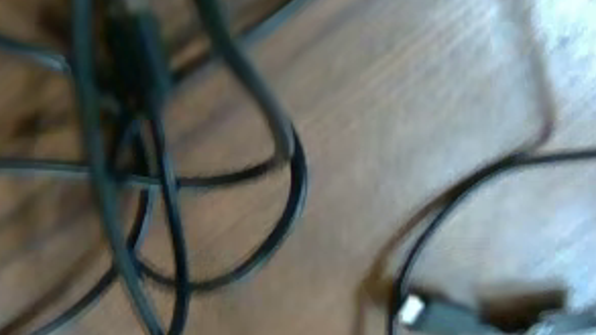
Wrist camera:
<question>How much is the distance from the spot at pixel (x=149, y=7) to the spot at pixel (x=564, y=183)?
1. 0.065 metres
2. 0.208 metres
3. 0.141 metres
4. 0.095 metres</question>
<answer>3. 0.141 metres</answer>
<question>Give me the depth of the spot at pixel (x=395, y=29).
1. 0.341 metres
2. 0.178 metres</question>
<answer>2. 0.178 metres</answer>
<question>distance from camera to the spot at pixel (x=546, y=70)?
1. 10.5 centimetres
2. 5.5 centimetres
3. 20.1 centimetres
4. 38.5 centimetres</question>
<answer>3. 20.1 centimetres</answer>
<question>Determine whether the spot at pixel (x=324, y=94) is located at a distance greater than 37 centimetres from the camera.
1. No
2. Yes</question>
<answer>1. No</answer>
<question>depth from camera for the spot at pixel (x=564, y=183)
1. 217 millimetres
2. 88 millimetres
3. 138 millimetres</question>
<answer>1. 217 millimetres</answer>
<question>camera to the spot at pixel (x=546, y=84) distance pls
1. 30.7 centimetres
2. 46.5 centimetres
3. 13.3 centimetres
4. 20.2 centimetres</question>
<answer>4. 20.2 centimetres</answer>
